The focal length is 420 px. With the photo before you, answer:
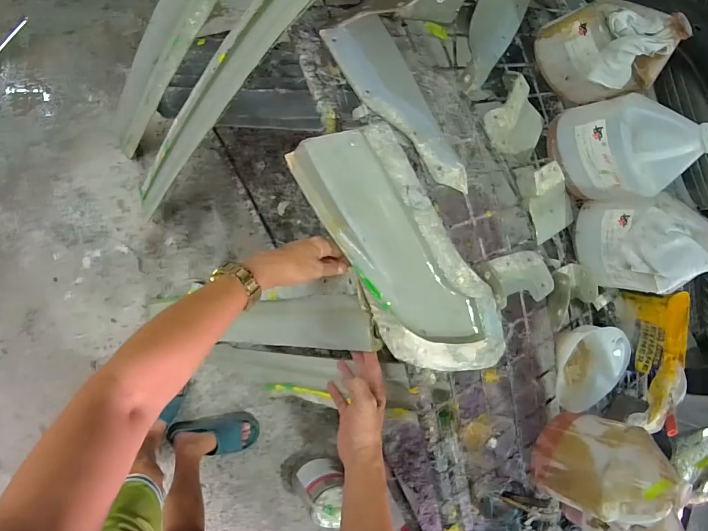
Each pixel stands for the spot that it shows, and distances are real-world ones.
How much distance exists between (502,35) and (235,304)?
0.591m

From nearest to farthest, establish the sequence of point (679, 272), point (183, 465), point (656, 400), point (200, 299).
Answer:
1. point (200, 299)
2. point (679, 272)
3. point (656, 400)
4. point (183, 465)

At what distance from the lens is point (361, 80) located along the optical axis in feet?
1.641

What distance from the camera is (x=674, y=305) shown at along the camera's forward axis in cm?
66.7

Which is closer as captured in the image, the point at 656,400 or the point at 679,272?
the point at 679,272

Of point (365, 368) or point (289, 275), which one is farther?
point (365, 368)

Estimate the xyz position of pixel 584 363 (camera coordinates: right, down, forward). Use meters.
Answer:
(0.394, 0.151, 0.622)

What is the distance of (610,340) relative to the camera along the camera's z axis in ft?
1.906

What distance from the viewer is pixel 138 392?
293mm

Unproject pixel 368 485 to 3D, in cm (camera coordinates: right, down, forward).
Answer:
(2.3, 24.3, 42.6)

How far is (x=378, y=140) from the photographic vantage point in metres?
0.454

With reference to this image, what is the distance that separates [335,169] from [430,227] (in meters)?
0.130

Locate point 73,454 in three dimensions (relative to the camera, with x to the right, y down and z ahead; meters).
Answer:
(-0.176, 0.119, 0.205)

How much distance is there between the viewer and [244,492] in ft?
3.851

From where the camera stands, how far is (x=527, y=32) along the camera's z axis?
64.4 centimetres

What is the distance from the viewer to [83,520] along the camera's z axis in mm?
173

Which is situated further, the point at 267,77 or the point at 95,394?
the point at 267,77

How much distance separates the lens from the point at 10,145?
36.55 inches

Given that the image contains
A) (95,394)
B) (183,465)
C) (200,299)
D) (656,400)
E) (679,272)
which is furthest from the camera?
(183,465)

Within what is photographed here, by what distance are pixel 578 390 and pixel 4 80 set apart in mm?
1709

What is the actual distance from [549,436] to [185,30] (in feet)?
2.936

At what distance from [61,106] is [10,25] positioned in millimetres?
468

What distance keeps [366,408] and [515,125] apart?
0.458 metres
